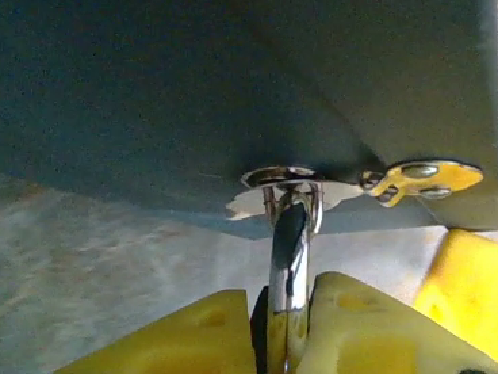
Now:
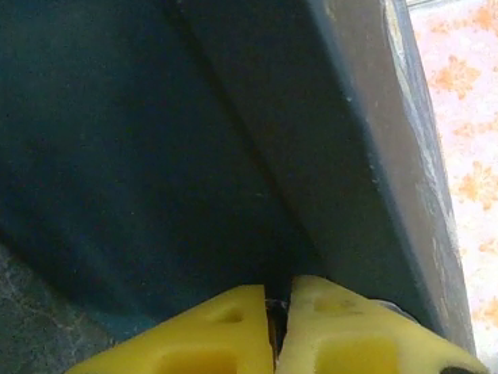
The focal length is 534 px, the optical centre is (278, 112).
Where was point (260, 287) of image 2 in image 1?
on the gripper
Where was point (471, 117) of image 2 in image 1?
out of view
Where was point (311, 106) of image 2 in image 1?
moved
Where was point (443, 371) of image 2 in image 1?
on the gripper
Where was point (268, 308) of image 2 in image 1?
on the gripper
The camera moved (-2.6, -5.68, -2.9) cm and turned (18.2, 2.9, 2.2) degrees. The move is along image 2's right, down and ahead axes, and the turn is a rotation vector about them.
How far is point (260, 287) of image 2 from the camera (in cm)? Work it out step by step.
Match in image 1: it moves with the camera, so can't triangulate
Estimated depth ≈ 8.6 cm
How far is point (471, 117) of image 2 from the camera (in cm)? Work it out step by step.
Match in image 1: out of view, so can't triangulate
Estimated depth ≈ 66.5 cm
